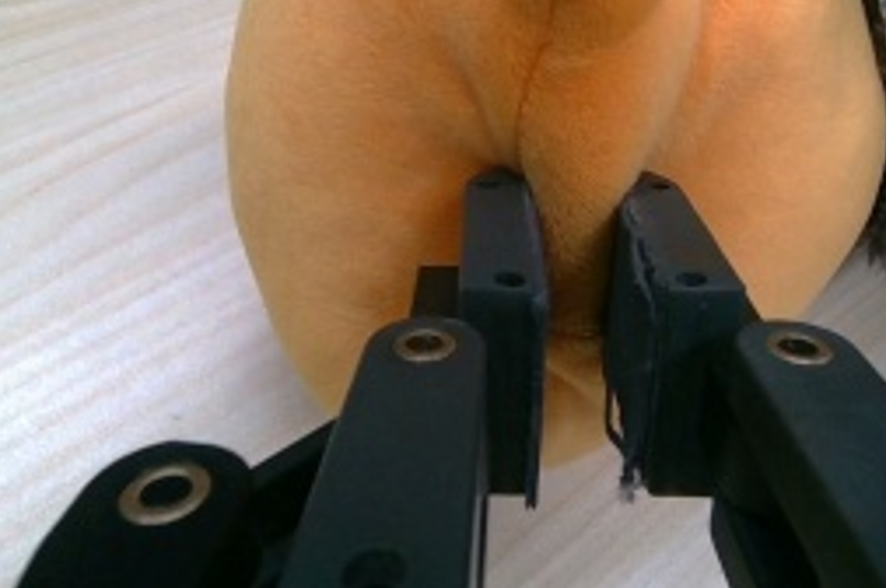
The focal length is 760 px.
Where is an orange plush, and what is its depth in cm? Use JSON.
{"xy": [555, 8], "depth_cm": 9.2}
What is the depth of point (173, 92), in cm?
21.0
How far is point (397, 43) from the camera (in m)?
0.091
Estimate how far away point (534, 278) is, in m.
0.079
